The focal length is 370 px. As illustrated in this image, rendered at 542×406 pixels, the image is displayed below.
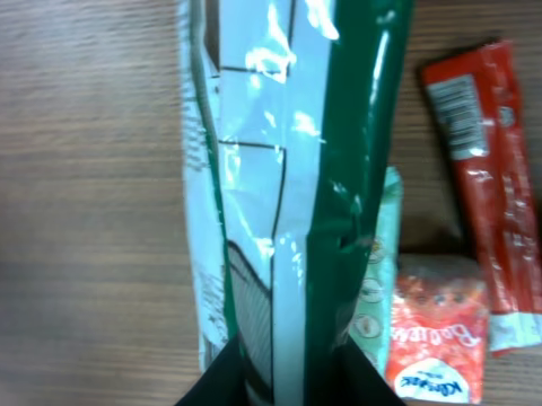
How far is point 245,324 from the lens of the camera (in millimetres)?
71

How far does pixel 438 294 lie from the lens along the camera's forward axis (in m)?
0.147

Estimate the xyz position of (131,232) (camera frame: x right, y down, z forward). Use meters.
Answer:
(-0.075, 0.016, 0.202)

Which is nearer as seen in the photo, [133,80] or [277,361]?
[277,361]

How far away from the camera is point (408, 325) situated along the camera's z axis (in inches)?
5.87

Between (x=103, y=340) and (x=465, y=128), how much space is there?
0.239m

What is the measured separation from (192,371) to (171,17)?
20.3cm

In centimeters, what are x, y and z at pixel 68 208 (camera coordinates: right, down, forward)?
(-10.9, 0.3, 20.3)

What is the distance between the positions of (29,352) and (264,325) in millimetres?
258

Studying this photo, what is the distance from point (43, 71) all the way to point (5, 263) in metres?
0.122

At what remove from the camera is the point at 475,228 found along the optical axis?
0.506 ft

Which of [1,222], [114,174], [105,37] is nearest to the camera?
[105,37]

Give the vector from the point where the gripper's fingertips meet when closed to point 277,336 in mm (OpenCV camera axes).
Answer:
(-4, -10, -27)

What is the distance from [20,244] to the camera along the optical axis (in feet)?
0.719

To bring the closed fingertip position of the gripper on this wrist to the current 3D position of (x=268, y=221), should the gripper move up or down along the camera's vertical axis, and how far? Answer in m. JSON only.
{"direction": "up", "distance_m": 0.031}

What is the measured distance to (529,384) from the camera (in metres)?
0.197

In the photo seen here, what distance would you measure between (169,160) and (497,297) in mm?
167

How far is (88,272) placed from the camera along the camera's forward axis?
0.218 metres

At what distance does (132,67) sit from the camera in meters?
0.167

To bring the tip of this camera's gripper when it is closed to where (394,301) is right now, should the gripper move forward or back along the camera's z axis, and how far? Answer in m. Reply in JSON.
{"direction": "forward", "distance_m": 0.055}

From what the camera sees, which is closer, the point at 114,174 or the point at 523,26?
the point at 523,26

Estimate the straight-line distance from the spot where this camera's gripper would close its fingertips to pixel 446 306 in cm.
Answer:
8.5

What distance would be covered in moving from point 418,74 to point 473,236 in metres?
0.074

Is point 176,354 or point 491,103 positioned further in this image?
point 176,354

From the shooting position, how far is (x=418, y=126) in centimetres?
15.5

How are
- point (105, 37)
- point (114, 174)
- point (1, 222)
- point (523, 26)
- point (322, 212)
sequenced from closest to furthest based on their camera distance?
point (322, 212) < point (523, 26) < point (105, 37) < point (114, 174) < point (1, 222)

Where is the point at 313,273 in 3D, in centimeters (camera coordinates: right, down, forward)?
(0.8, 1.3, 6.5)
